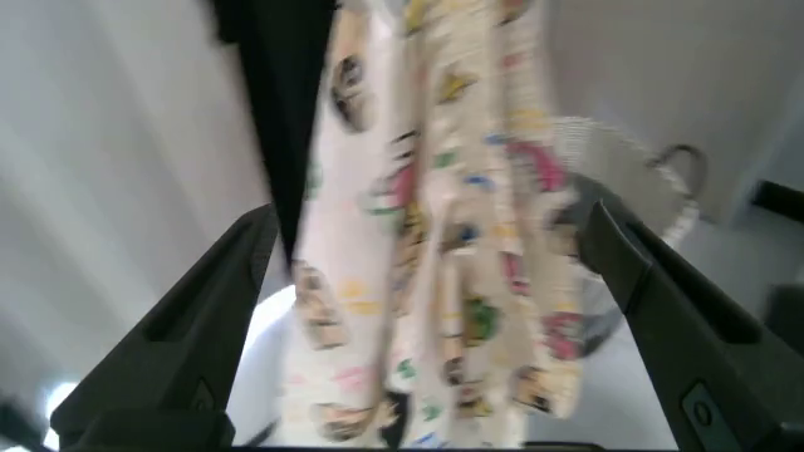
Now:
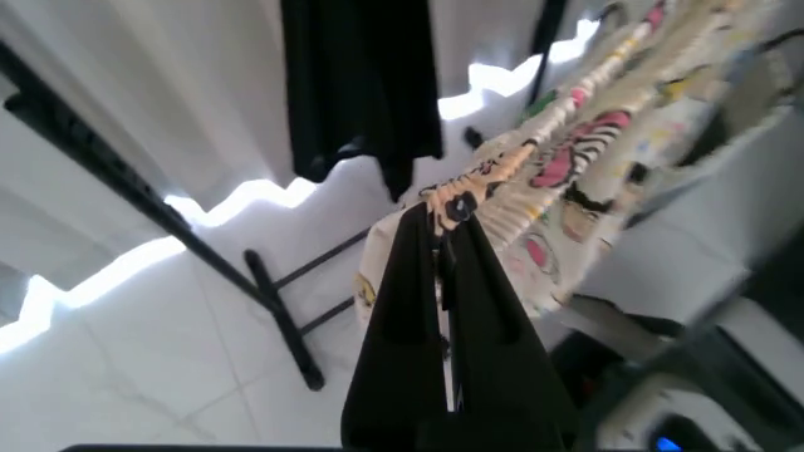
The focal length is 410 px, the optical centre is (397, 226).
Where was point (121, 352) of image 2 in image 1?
out of view
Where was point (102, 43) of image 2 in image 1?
out of view
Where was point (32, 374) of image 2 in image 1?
out of view
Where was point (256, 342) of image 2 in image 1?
out of view
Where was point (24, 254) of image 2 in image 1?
out of view
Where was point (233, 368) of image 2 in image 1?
out of view
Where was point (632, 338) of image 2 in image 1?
out of view
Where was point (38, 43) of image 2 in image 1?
out of view
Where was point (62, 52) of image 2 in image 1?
out of view
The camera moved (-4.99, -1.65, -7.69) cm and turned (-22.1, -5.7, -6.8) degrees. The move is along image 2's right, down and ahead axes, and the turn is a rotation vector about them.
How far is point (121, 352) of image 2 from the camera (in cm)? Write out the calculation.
In image 1: out of view, so can't triangulate
Depth ≈ 96.9 cm
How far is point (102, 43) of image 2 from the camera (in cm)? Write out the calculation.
In image 1: out of view, so can't triangulate
Depth ≈ 69.4 cm
